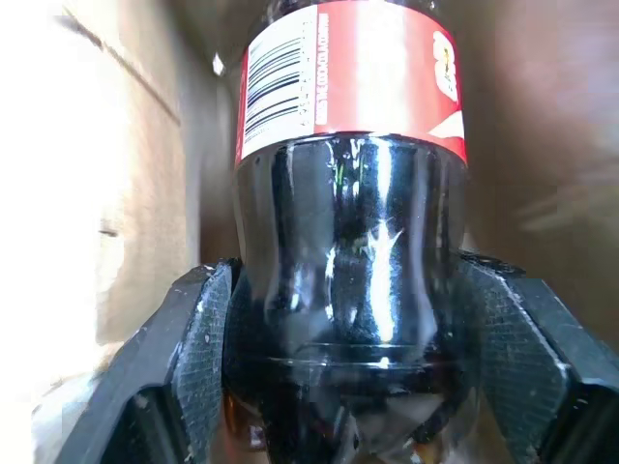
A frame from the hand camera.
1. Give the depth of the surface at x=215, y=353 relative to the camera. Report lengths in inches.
~3.1 inches
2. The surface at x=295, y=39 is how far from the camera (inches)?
~3.2 inches
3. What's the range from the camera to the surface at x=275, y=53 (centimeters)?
~8.3 centimeters
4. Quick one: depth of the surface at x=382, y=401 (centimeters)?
~7.0 centimeters
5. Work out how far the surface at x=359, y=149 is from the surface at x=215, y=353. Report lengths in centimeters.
~5.1 centimeters
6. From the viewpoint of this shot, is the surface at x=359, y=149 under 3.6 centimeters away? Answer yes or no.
no
